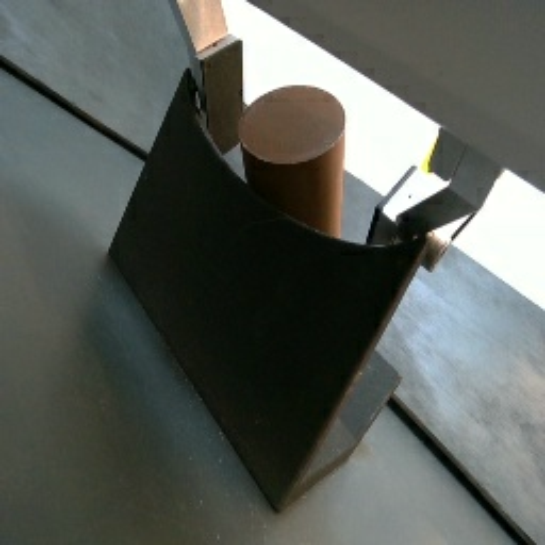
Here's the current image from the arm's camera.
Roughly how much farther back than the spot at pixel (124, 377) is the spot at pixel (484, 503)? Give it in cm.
Around 15.3 cm
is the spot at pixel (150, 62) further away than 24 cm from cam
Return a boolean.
True
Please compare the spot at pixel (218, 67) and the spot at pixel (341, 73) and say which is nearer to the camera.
The spot at pixel (218, 67)
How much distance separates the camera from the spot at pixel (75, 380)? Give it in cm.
Around 8.8 cm
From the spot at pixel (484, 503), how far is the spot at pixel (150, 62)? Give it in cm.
Around 51.4 cm
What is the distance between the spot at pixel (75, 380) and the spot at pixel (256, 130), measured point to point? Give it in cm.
Around 8.5 cm
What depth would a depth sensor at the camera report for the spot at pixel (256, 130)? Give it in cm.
Around 12.4 cm
